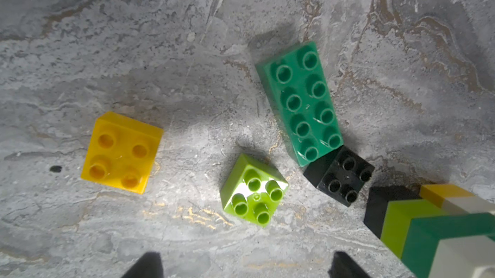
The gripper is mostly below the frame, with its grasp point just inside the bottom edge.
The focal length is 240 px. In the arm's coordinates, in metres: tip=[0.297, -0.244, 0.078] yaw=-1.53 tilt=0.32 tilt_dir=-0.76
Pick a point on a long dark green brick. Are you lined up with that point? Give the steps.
Long dark green brick: pixel (303, 102)
Where the gripper would land: (227, 201)
Error right in the image ≈ 0.045 m
Error up in the image ≈ 0.055 m
Image right, in the arm's axes = (cos(yaw), sin(yaw)) = (cos(-1.53), sin(-1.53)) = (0.041, -0.999)
Image up, in the arm's axes = (-sin(yaw), cos(yaw)) = (0.999, 0.041)
Move = error right * image right + error up * image up = 0.045 * (0.041, -0.999) + 0.055 * (0.999, 0.041) = (0.057, -0.043) m
Goal = tip + move = (0.297, -0.244) + (0.057, -0.043) = (0.354, -0.287) m
Length of the move = sqrt(0.057^2 + (-0.043)^2) = 0.071 m
Lined up (within 0.02 m)? 0.071 >= 0.02, so no
